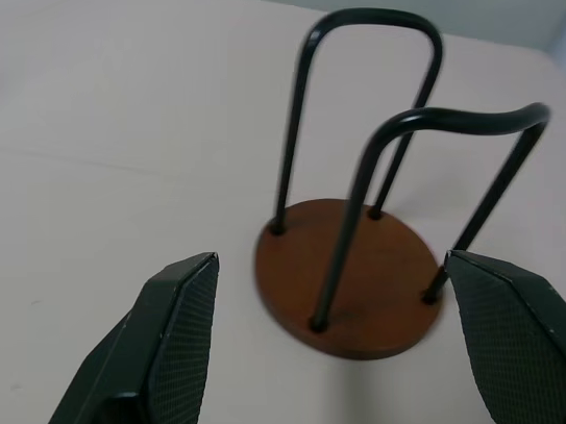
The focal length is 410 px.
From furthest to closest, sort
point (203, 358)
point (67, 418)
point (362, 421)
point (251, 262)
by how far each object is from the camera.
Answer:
point (251, 262) → point (362, 421) → point (203, 358) → point (67, 418)

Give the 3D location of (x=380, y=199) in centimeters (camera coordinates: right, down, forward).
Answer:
(6.2, -0.8, 25.9)

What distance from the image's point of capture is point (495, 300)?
7.9cm

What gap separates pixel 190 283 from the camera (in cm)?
7.8

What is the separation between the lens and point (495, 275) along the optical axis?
3.14 inches

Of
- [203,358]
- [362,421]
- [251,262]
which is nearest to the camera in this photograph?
[203,358]

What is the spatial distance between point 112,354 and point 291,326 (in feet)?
0.476

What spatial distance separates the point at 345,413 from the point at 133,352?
5.50 inches

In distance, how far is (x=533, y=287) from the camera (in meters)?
0.073

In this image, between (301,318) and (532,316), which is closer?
(532,316)

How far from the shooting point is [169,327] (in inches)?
2.63

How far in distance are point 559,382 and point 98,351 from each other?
2.82 inches

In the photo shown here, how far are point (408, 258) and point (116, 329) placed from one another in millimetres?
201

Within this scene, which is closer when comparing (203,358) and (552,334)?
(552,334)

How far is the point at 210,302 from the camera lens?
0.093m

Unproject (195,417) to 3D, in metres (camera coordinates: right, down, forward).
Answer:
(-0.017, 0.039, 0.078)

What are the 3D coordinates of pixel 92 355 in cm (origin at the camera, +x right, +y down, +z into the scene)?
(-3.0, 2.3, 6.4)

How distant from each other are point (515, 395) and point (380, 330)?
0.133 m

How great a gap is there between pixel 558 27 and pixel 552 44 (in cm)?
2.5

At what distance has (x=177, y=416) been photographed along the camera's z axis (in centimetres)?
6.9

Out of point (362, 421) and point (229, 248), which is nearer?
point (362, 421)

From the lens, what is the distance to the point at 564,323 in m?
0.065

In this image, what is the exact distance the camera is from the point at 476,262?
0.089 metres
